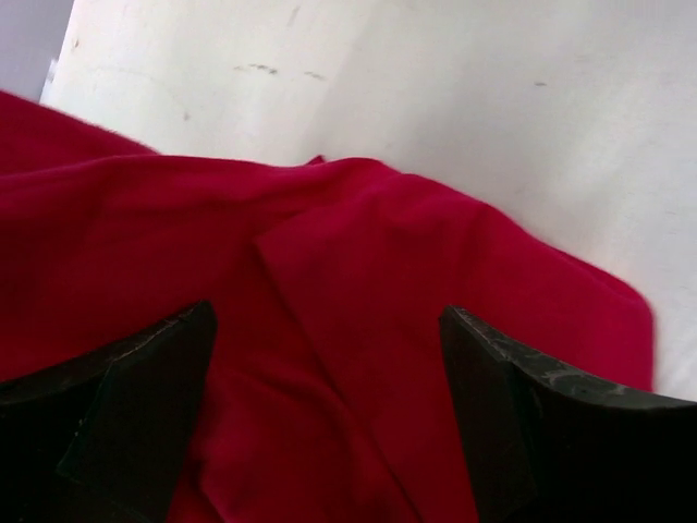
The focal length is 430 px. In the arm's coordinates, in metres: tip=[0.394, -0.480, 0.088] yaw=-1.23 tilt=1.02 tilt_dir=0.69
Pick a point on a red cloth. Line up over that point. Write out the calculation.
Red cloth: at (330, 266)
Where the gripper would land: (386, 306)
Offset right in the picture ≈ -0.023 m
Offset up in the picture ≈ 0.018 m
Picture right, in the arm's axes = (cos(yaw), sin(yaw)) = (cos(-1.23), sin(-1.23)) = (0.334, -0.942)
Picture up, in the arm's axes = (-sin(yaw), cos(yaw)) = (0.942, 0.334)
Move = offset right × picture right + offset up × picture up = -0.023 × (0.334, -0.942) + 0.018 × (0.942, 0.334) = (0.009, 0.028) m
Goal = tip + move = (0.394, -0.480) + (0.009, 0.028) = (0.403, -0.452) m
Distance to move = √(0.009² + 0.028²) = 0.029 m
Already lined up (within 0.02 m)? 0.029 ≥ 0.02, so no
